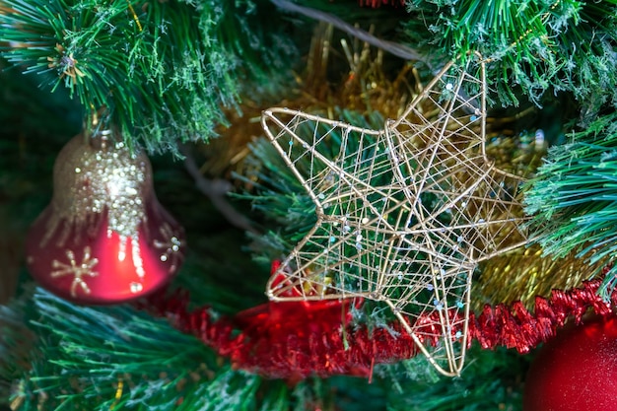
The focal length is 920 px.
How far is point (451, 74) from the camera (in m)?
0.30
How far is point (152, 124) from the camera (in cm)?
33.4
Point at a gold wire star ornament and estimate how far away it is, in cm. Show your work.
Pixel: (401, 209)
Opposite edges: (425, 88), (437, 369)
Apparent span = √((437 − 425)² + (369 − 88)²) = 281 px
Real span ≈ 9.8 cm
Depth = focal length × real span / apparent span = 920 × 9.8 / 281 = 32.1 cm
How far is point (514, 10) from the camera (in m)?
0.29
